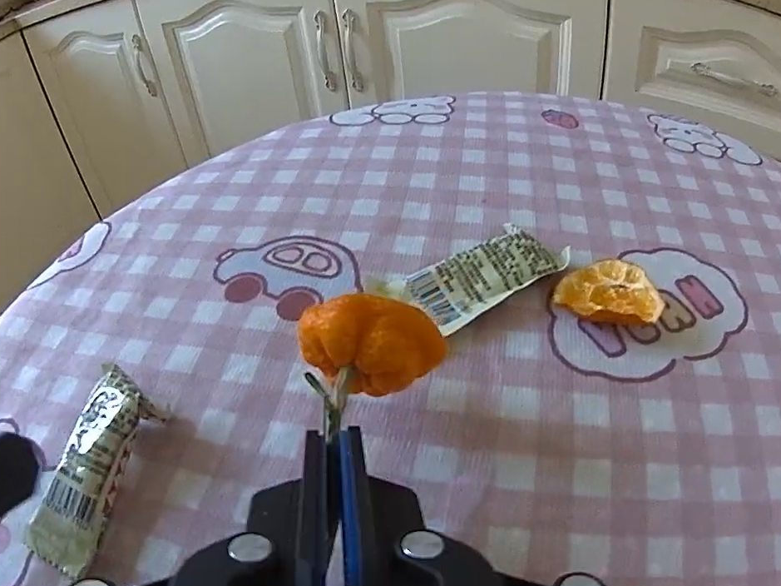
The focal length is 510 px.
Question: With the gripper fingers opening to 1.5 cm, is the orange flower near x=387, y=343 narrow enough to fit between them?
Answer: no

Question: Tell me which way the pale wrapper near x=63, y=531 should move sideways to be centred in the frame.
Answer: right

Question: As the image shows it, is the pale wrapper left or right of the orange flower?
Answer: left

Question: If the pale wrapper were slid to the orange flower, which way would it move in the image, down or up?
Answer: up

